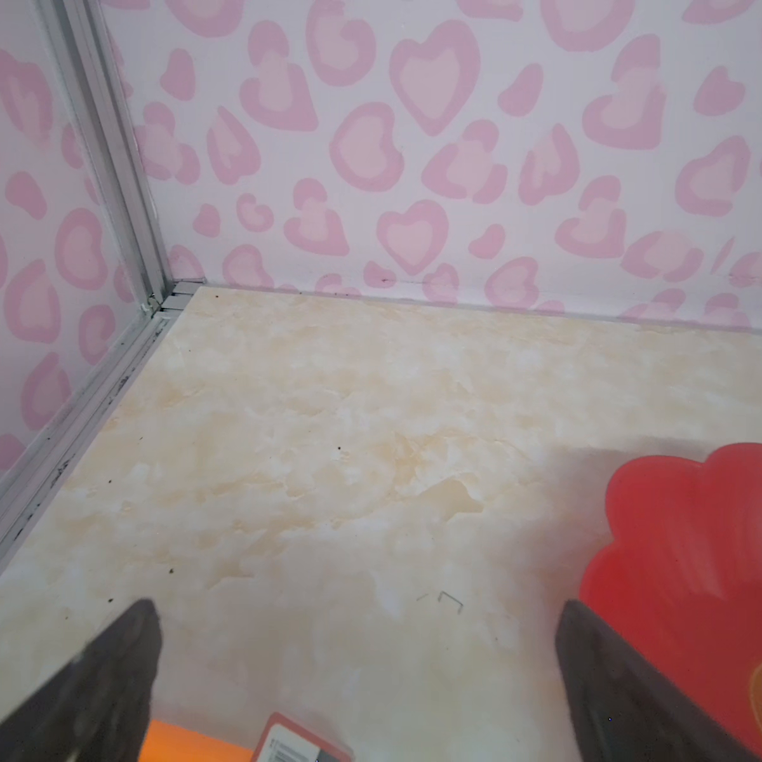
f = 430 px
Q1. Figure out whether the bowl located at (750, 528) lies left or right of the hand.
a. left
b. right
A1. b

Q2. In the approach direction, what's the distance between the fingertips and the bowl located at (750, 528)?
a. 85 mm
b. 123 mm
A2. b

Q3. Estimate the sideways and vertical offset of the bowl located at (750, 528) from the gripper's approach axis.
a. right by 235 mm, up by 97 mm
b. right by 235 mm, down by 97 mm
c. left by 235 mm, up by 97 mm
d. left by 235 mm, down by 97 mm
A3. b

